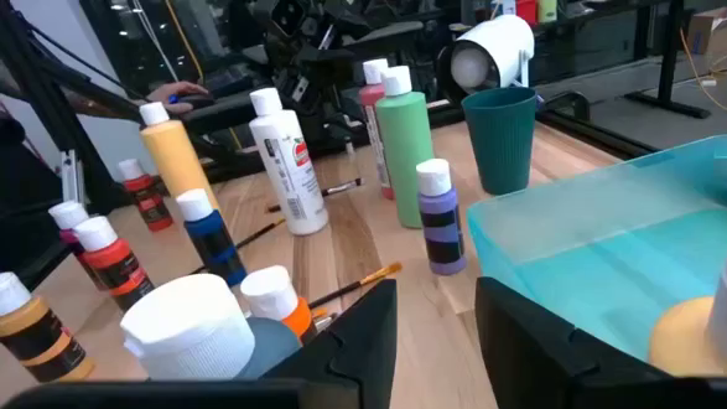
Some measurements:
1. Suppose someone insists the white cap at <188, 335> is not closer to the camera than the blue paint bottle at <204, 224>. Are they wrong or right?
Wrong
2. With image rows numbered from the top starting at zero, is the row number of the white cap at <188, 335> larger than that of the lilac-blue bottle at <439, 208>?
Yes
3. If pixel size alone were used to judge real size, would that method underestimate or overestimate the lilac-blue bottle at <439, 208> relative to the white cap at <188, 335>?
Underestimate
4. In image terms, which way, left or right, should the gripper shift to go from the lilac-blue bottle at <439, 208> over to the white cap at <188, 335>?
Left
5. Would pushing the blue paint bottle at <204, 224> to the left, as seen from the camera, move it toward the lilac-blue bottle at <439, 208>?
No
